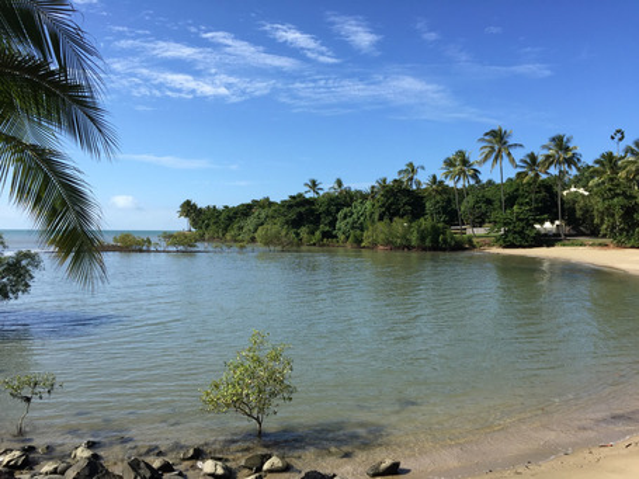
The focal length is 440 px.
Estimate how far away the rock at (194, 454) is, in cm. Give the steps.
Edge pixels: (181, 455), (204, 453)
Physical size ≈ 36.7 cm
Apparent size = √((204 − 181)² + (455 − 453)²) = 23 px
Depth = focal length × physical size ÷ apparent size = 440 × 36.7 ÷ 23 = 702.1 cm
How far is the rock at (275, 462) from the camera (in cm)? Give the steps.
Edge pixels: (262, 468), (288, 466)
Physical size ≈ 39.9 cm
Apparent size = √((288 − 262)² + (468 − 466)²) = 26 px
Depth = focal length × physical size ÷ apparent size = 440 × 39.9 ÷ 26 = 675.2 cm
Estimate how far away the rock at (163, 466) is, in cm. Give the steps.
Edge pixels: (154, 461), (174, 471)
Physical size ≈ 32.5 cm
Apparent size = √((174 − 154)² + (471 − 461)²) = 22 px
Depth = focal length × physical size ÷ apparent size = 440 × 32.5 ÷ 22 = 650.0 cm
